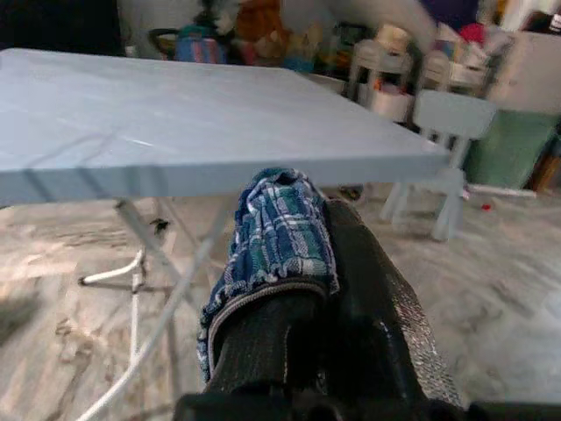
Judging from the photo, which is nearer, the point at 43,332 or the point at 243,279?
the point at 243,279

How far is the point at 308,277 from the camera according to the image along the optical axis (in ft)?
0.204

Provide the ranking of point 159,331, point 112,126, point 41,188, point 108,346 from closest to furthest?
point 41,188, point 112,126, point 159,331, point 108,346

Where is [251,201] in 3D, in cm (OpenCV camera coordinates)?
(-0.7, -0.1, 8.9)

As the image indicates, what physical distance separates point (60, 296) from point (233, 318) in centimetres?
132.4

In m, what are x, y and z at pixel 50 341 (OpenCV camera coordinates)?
(-0.654, 0.384, 1.010)

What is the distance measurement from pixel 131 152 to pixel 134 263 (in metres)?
0.779

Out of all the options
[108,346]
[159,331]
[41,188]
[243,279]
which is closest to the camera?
[243,279]

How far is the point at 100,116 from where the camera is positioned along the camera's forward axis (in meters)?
0.520

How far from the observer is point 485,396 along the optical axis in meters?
1.018

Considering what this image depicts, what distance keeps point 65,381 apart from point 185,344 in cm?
30.9

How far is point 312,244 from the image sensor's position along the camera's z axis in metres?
0.068

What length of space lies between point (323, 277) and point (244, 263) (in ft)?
0.052

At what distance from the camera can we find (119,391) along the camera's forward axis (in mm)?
809

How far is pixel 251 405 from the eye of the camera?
5.4cm

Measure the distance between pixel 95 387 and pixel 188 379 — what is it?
0.768ft

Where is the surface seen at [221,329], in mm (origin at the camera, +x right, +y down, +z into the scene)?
(-10, 22, 63)

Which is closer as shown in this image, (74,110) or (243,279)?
(243,279)

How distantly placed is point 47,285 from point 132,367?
0.601m

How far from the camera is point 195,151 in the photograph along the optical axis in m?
0.446

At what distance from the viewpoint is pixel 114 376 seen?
942mm

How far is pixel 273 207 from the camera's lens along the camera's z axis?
0.079m

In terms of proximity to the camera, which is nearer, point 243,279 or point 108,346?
point 243,279
